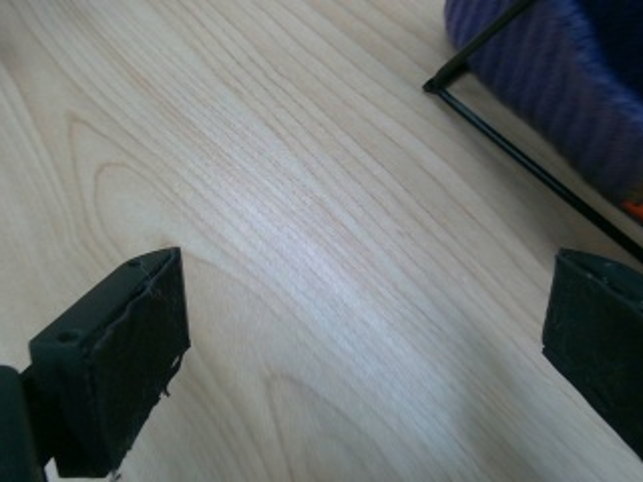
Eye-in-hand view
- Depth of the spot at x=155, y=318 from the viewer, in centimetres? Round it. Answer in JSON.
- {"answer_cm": 8}
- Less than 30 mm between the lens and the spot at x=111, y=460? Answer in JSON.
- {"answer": false}
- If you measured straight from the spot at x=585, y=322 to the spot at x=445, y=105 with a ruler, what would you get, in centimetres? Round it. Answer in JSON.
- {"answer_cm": 11}
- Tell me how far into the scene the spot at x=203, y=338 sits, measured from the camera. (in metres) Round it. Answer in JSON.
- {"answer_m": 0.13}
